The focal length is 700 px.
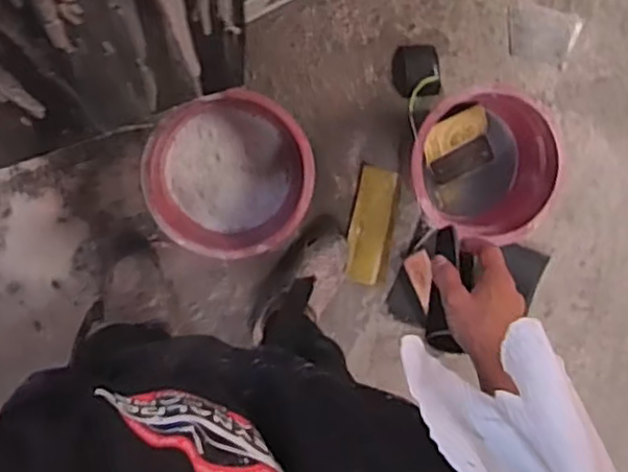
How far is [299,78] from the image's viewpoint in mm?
1361

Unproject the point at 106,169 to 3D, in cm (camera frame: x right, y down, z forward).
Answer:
(-40.0, -13.0, 136.4)

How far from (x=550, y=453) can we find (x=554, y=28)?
1.245 m

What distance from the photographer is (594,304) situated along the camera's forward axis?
1.581 m

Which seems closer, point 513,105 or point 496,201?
point 513,105

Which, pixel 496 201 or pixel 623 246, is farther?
pixel 623 246

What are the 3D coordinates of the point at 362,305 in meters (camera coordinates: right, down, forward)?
(0.101, 0.142, 1.467)

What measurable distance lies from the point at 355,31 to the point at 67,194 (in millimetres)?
644

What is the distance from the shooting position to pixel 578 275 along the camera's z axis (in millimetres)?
1548

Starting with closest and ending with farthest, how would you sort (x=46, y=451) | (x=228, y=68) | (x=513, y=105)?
(x=46, y=451) < (x=228, y=68) < (x=513, y=105)

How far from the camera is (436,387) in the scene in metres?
0.374

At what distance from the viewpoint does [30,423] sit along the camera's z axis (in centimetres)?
25.2

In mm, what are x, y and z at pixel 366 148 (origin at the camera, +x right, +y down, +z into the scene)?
(106, -176, 1398)

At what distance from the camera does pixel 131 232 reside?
139.4cm

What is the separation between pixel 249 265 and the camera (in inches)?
55.67

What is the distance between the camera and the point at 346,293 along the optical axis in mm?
1461

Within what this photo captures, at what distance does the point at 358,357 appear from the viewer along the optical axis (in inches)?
57.92

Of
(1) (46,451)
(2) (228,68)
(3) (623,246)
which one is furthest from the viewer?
(3) (623,246)

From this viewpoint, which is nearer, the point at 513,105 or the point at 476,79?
the point at 513,105

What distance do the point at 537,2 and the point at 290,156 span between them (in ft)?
2.031

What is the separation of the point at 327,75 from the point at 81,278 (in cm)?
62.3

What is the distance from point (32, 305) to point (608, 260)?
47.70 inches

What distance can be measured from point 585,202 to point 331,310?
598 millimetres
